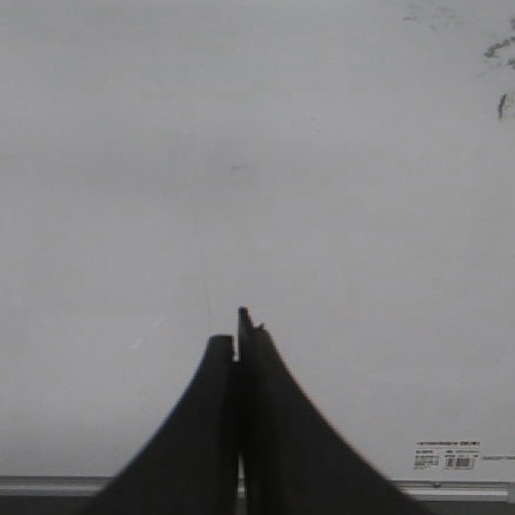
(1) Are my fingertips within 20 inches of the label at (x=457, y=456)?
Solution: Yes
